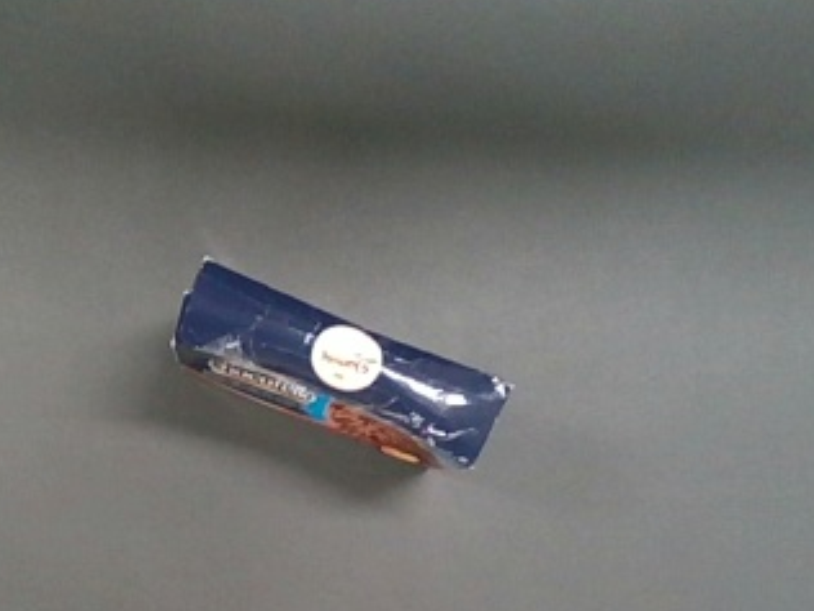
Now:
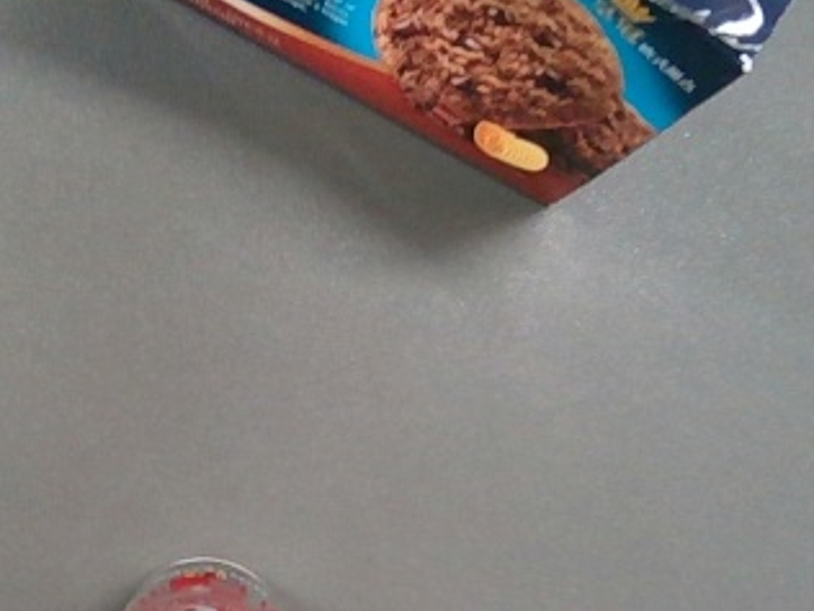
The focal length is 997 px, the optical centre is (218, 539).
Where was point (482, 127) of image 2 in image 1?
[384, 448]
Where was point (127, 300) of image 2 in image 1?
[215, 541]
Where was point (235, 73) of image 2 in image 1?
[259, 422]
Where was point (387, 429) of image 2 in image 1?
[357, 592]
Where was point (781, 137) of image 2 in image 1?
[542, 422]
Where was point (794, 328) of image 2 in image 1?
[564, 517]
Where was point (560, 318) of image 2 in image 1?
[440, 526]
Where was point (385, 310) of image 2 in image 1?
[349, 532]
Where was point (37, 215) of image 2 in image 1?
[165, 503]
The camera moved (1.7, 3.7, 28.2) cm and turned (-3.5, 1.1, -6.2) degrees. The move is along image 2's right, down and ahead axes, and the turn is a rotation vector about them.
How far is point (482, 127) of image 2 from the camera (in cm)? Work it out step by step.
In image 1: (384, 448)
Lens distortion: small
Without the rotation = (384, 448) rotated by (3.5, -1.1, 6.2) degrees = (378, 404)
Parallax in y = 404 - 127 = 277 px
Pixels from centre = 404 - 539 = -135 px
Depth = (focal length · move down - pixels from centre · move ahead) / parallax = (997 · 3.7 - (-135) · 28.2) / 277 = (3688.9 - (-3807)) / 277 = 7495.9 / 277 = 27.1 cm
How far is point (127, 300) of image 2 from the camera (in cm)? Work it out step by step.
In image 1: (215, 541)
Lens distortion: small
Without the rotation = (215, 541) rotated by (3.5, -1.1, 6.2) degrees = (199, 479)
Parallax in y = 479 - 300 = 179 px
Pixels from centre = 479 - 539 = -60 px
Depth = (focal length · move down - pixels from centre · move ahead) / parallax = (997 · 3.7 - (-60) · 28.2) / 179 = (3688.9 - (-1692)) / 179 = 5380.9 / 179 = 30.1 cm
